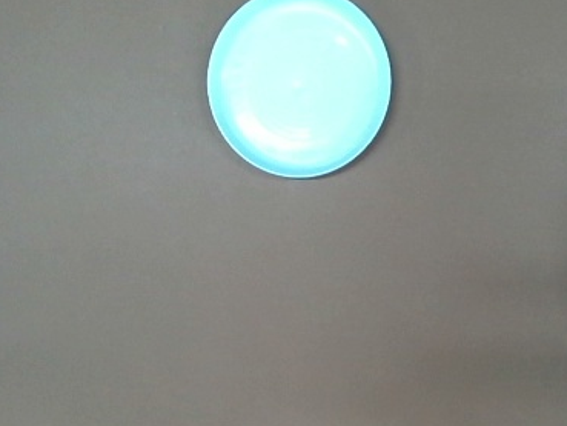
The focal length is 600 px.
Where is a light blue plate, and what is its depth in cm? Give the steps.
Location: (298, 68)
Edge pixels: (208, 82), (391, 82)
Apparent size = 391 − 208 = 183 px
Physical size ≈ 18.5 cm
Depth = focal length × physical size ÷ apparent size = 600 × 18.5 ÷ 183 = 60.7 cm
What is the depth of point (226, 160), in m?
0.630
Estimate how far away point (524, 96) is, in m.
0.603
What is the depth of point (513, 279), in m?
0.634
